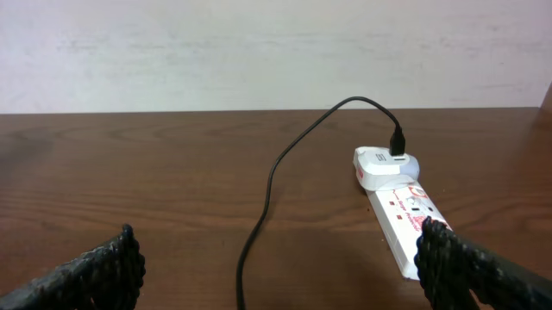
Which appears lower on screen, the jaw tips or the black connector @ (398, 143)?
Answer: The jaw tips are lower in the picture.
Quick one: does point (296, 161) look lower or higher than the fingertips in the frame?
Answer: In the frame, point (296, 161) appears higher than the fingertips.
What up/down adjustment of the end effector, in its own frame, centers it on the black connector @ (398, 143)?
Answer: The gripper's vertical error to the black connector @ (398, 143), expressed in its own frame, is 0.056 metres down.
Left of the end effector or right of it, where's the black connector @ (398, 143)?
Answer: From the hand's current position, the black connector @ (398, 143) is to the right.
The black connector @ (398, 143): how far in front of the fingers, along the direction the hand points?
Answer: The remaining forward travel before the fingers are even with the black connector @ (398, 143) is 0.238 metres.
